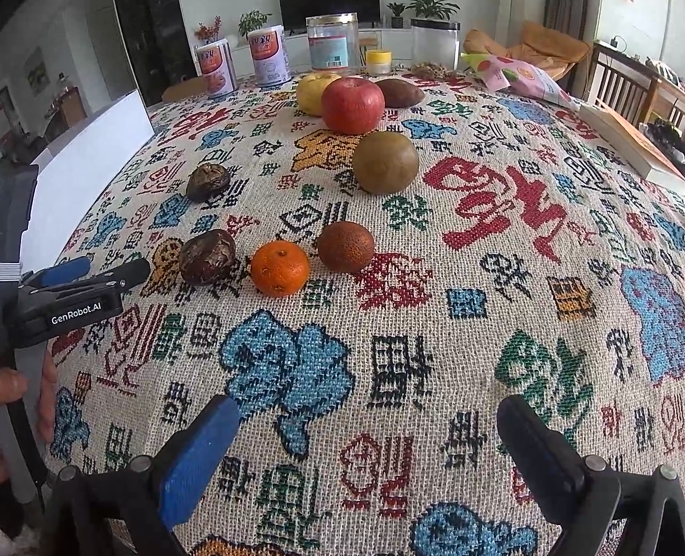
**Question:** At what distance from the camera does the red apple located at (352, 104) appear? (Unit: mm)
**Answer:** about 263 millimeters

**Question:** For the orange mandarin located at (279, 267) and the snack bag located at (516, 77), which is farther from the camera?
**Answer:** the snack bag

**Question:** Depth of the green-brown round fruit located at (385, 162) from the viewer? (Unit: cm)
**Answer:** about 20.0 centimeters

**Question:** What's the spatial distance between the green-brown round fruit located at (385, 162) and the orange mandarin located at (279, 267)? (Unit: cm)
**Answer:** about 10.4 centimeters

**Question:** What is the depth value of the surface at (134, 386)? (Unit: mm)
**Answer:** about 148 millimeters

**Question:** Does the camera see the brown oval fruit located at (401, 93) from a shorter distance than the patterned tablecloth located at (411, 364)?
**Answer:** no

